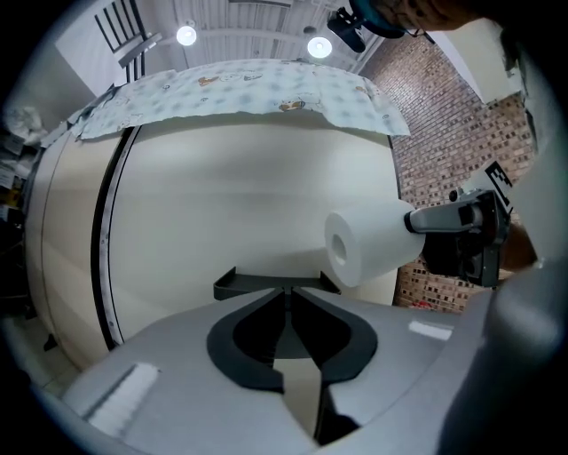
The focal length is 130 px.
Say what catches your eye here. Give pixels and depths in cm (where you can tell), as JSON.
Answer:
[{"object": "holder", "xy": [257, 284], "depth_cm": 20.6}, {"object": "roll", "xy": [369, 243], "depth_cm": 11.3}, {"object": "patterned cloth", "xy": [240, 90]}]

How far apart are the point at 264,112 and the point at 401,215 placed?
35.3cm

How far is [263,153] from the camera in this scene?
0.286m

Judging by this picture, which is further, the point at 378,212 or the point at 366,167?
the point at 366,167

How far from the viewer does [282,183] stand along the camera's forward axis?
0.921 feet

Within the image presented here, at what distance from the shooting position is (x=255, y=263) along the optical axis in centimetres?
26.0

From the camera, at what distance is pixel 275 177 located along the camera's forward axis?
281 millimetres

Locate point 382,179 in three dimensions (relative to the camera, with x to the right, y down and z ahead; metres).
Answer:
(0.261, -0.121, 0.299)

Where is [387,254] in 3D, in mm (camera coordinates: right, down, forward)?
(103, 29, 113)

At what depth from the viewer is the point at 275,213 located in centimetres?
27.3

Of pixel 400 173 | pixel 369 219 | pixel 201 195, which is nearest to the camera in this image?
pixel 369 219

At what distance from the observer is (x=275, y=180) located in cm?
28.1

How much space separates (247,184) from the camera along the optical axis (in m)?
0.277

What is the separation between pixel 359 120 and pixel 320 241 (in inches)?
14.20

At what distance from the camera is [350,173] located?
0.293 meters

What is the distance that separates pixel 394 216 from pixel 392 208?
1.2 centimetres

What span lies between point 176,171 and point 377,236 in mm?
425
